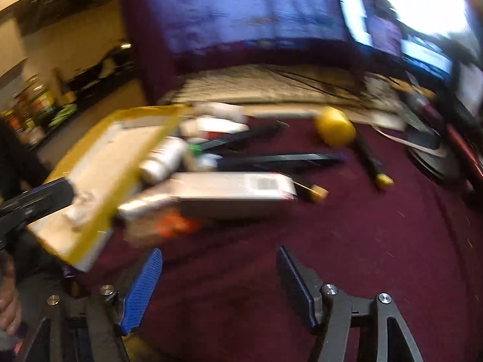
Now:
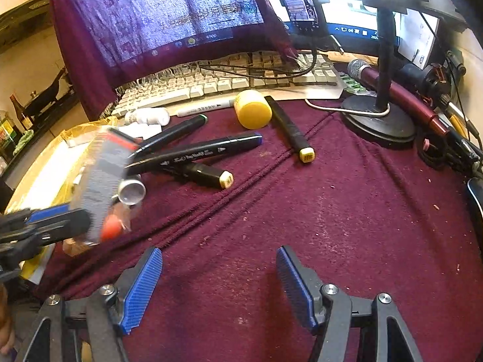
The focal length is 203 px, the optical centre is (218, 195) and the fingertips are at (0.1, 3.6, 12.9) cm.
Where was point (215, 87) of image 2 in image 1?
[288, 95]
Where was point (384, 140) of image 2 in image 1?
[437, 177]
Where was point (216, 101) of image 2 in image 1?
[294, 111]
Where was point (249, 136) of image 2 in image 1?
[333, 154]
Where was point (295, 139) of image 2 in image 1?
[373, 165]
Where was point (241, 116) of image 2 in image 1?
[325, 132]
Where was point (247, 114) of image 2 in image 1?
[331, 131]
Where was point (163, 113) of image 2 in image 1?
[237, 111]
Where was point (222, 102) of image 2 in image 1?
[300, 113]
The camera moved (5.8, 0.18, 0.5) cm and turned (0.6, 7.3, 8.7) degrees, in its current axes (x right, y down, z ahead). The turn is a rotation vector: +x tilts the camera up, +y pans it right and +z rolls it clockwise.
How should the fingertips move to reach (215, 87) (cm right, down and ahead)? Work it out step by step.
Match in image 1: (288, 95)
Lens distortion: too large to triangulate
Estimated depth ~ 29.3 cm
Right of the camera ~ -0.5 cm
Down from the camera ~ -17.4 cm
Offset = (right, down, depth) - fingertips = (-0.5, -17.4, 29.3) - (0.1, 3.6, 12.9) = (-0.6, -21.0, 16.4) cm
Between the fingers? no
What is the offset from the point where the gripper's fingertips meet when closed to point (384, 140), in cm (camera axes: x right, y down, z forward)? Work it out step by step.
Match in image 1: (437, 177)
Lens distortion: too large to triangulate
Estimated depth ~ 15.3 cm
Right of the camera ~ 17.4 cm
Down from the camera ~ -5.8 cm
Offset = (right, down, depth) - fingertips = (17.4, -5.8, 15.3) - (0.1, 3.6, 12.9) = (17.3, -9.4, 2.4) cm
Between the fingers? no
